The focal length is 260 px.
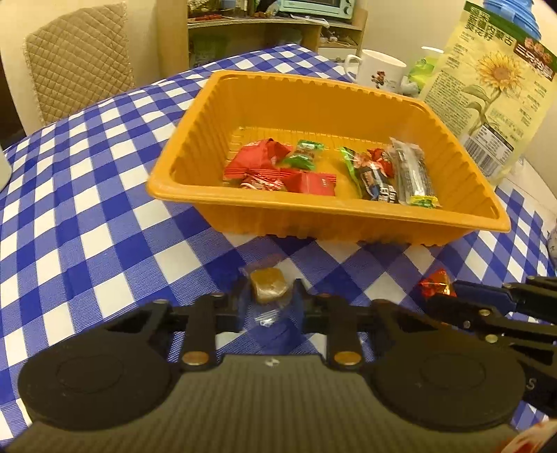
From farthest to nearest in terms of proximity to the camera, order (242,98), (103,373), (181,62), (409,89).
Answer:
(181,62), (409,89), (242,98), (103,373)

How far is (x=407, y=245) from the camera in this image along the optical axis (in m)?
0.20

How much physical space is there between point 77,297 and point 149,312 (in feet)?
0.40

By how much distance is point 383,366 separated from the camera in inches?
2.08

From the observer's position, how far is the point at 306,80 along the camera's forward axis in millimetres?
265

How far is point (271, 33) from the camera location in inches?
42.85

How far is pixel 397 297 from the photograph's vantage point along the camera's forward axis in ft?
0.57

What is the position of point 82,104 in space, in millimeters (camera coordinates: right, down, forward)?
(-745, -455, 744)

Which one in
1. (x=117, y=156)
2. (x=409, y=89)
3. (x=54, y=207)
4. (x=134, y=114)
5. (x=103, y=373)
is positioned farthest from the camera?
(x=409, y=89)

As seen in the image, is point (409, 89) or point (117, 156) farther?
point (409, 89)

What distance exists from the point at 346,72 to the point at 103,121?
1.316 feet

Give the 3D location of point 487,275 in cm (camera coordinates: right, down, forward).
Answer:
(21.7, 5.6, 19.0)

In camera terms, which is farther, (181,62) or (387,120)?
(181,62)

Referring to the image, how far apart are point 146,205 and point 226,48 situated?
124.1cm

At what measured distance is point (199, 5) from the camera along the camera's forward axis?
0.71 meters

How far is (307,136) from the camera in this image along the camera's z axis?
0.974ft

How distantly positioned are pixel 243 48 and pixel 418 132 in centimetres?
123.0

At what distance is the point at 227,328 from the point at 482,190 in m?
0.23

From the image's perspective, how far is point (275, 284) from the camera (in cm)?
14.2

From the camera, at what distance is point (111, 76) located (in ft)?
2.48

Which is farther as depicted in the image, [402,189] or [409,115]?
[409,115]

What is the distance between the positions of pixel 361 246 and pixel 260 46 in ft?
4.54

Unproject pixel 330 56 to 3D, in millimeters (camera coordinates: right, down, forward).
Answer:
(276, -772, 1029)
